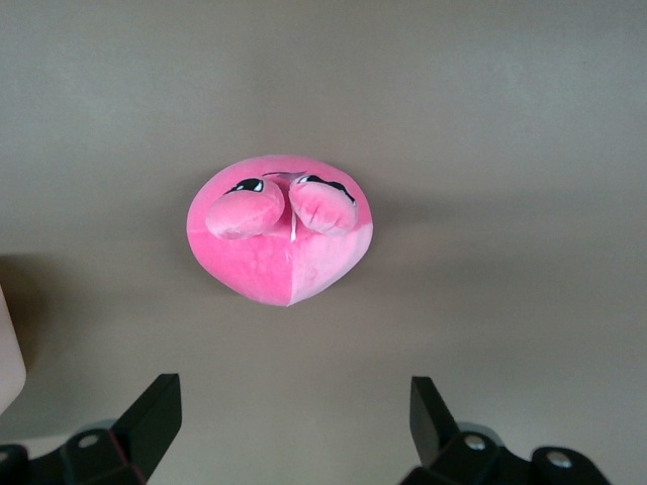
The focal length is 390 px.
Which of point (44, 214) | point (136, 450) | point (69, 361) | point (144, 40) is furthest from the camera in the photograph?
point (69, 361)

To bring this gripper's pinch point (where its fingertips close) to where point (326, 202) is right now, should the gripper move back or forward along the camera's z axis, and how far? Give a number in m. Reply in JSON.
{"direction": "forward", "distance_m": 0.113}

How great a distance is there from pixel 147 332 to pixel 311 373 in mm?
217

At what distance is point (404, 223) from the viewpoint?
0.480 m

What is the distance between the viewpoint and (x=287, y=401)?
1.743 ft

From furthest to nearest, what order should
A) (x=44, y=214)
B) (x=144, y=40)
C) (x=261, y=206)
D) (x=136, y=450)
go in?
1. (x=44, y=214)
2. (x=144, y=40)
3. (x=261, y=206)
4. (x=136, y=450)

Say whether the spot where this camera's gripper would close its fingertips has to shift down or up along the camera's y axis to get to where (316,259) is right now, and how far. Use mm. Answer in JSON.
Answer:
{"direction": "up", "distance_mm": 47}

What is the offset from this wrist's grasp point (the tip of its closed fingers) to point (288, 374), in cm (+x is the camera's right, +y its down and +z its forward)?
(-3.9, 11.4, 35.7)

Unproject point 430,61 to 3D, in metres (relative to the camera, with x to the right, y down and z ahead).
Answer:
(0.116, -0.204, 0.434)

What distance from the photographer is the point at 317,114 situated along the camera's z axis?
17.27 inches

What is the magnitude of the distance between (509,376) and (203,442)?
0.437 metres

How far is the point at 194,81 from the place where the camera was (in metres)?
0.419

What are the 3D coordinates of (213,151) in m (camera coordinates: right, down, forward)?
(-0.126, -0.105, 0.439)

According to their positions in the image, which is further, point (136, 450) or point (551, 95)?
point (551, 95)

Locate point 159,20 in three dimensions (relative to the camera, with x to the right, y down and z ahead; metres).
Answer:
(-0.173, -0.232, 0.401)

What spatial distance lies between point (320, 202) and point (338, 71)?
8.75 inches

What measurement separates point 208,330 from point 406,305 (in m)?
0.256

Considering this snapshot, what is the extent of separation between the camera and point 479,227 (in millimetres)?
490

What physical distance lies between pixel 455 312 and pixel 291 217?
1.002 feet

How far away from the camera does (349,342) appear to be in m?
0.516

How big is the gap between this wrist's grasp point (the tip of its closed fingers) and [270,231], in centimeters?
17.3

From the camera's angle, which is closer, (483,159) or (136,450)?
(136,450)

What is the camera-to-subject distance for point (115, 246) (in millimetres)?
457

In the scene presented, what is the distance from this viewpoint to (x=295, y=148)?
446mm

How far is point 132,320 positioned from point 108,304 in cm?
3.4

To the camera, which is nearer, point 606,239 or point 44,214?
point 44,214

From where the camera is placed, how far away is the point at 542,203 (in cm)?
48.9
